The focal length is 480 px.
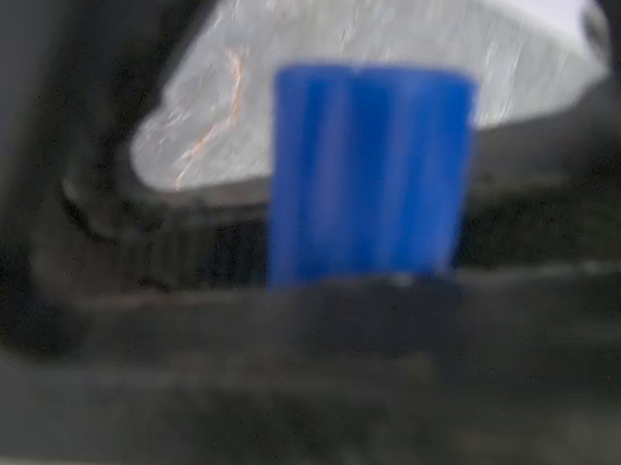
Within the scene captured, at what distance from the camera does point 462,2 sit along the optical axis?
504mm

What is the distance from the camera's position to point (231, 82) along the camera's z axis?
1.423 feet

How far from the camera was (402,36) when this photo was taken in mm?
474

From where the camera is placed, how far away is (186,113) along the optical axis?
41.4cm

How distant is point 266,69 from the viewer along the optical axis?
0.446 meters
